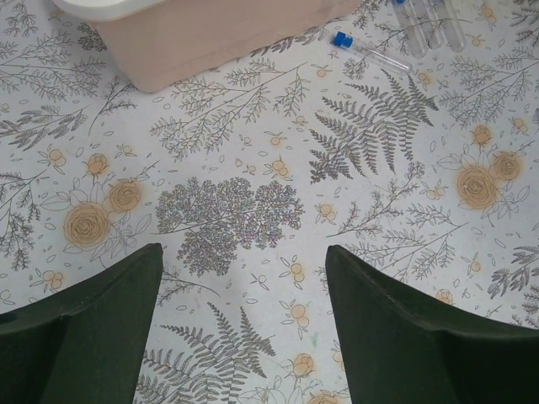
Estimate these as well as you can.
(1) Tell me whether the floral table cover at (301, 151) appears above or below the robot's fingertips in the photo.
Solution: Above
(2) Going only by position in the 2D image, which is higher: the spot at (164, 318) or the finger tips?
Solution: The finger tips
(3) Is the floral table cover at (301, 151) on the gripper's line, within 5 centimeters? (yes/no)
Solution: No
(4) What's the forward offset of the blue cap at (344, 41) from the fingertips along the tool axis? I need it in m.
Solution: 0.280
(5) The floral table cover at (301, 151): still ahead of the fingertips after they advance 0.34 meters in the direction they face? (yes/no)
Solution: No
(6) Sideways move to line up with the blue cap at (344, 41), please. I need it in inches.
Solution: right by 3.8
